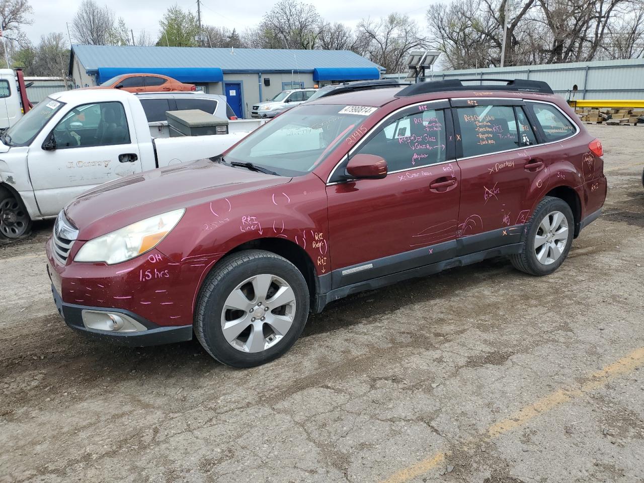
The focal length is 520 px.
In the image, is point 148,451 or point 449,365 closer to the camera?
point 148,451

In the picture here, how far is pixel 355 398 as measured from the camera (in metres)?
3.11

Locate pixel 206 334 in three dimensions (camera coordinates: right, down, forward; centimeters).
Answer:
(-71, 57, 319)

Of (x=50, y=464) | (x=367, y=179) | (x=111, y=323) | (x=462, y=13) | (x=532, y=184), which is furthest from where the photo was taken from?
(x=462, y=13)

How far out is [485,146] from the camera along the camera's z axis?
4.43 m

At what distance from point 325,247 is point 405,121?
48.3 inches

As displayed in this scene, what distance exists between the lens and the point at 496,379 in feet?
10.8

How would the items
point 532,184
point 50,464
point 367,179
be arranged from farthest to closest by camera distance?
point 532,184, point 367,179, point 50,464

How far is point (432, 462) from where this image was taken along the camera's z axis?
102 inches

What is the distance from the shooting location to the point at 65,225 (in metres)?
3.44

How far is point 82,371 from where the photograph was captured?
11.4ft

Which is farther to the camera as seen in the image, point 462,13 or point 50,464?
point 462,13

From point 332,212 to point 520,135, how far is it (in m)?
2.17

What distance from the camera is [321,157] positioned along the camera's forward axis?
3764mm

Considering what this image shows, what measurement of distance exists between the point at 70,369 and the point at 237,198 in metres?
1.62

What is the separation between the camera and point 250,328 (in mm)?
3385

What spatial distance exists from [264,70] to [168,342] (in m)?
30.3

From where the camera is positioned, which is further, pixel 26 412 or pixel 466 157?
pixel 466 157

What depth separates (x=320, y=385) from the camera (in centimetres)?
327

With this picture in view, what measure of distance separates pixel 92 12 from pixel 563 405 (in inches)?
3195

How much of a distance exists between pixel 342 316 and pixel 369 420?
145 cm

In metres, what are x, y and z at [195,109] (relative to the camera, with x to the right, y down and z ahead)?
(-2.31, -2.40, 9.52)

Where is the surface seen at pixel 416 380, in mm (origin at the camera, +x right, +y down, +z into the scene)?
(597, 873, 3293)
